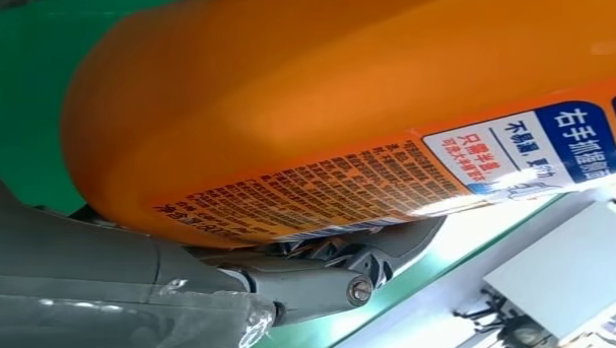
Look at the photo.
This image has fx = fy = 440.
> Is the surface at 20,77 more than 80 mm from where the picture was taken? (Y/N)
Y
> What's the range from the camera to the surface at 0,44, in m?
0.144
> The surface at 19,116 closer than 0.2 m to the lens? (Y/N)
Y
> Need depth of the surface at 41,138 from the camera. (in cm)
16.9
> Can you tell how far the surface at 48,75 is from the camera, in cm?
15.7
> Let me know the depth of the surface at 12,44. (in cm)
14.5
